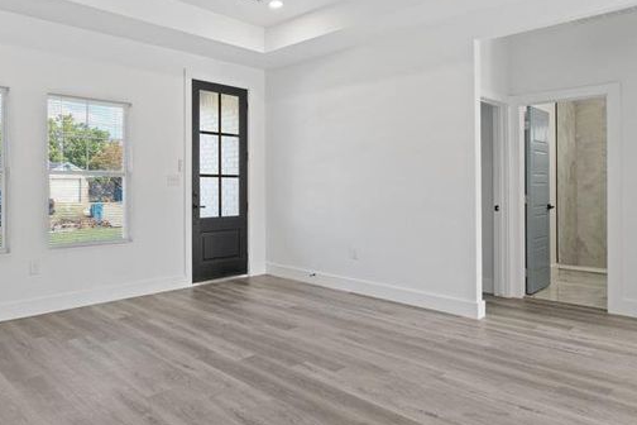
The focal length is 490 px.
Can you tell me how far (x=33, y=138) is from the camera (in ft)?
13.4

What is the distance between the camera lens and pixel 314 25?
16.6 feet

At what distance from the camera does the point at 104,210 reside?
4.76 metres

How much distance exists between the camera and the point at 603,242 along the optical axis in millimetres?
7613

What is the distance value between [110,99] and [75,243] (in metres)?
1.51

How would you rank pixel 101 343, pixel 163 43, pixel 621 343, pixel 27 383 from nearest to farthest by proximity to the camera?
1. pixel 27 383
2. pixel 101 343
3. pixel 621 343
4. pixel 163 43

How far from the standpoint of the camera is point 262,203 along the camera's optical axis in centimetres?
644

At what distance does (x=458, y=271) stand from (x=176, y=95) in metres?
3.46

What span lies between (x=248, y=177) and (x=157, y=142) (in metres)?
1.43

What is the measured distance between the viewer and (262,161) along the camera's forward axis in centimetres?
641

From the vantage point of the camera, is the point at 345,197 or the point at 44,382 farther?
the point at 345,197

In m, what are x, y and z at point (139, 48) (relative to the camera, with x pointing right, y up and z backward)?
(-1.94, 1.77, -4.89)

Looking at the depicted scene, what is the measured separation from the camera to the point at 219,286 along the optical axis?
563cm

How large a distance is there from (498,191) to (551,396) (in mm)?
2986

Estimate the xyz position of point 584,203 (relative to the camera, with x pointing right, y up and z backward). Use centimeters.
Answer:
(373, 18, -781)

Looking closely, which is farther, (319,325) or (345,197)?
(345,197)

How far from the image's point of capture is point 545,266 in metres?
6.21

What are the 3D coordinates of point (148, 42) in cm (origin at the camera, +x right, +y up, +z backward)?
(-183, 183, -488)

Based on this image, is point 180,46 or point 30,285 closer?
point 30,285

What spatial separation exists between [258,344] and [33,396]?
1581mm

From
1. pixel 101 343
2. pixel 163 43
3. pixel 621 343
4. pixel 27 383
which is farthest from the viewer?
pixel 163 43

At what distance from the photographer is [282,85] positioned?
6.21 m

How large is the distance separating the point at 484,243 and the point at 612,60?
2.15 m
